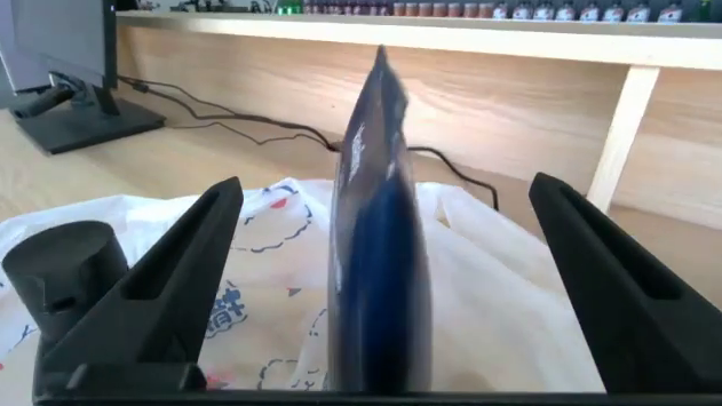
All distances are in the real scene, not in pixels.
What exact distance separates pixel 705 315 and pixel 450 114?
1.265 ft

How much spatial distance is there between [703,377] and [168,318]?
0.315ft

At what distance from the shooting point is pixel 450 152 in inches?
18.09

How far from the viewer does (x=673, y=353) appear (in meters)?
0.068

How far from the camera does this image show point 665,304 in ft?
0.246

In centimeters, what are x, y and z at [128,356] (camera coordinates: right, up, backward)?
(-3.9, -2.6, -6.2)

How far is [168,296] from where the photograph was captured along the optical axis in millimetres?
74

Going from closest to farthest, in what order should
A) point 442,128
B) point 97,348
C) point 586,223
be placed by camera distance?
point 97,348, point 586,223, point 442,128

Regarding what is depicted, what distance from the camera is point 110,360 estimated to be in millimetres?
61

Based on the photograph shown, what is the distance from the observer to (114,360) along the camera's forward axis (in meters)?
0.061

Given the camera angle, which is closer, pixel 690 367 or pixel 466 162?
pixel 690 367

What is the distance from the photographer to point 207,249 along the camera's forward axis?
92 mm

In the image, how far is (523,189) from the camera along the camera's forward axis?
398 mm

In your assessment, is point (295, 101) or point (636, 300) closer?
point (636, 300)

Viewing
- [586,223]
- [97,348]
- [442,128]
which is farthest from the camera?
[442,128]

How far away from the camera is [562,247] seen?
10.6cm

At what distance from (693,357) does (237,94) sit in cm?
70.0

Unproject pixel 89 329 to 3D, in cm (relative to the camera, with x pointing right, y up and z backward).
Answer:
(-4.9, -2.3, -6.7)

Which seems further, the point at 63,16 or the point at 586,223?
the point at 63,16

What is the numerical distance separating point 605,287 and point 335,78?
0.476 meters

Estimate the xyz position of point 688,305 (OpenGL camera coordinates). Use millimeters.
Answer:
(66, -21, -75)

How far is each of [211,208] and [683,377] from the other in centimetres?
10.9
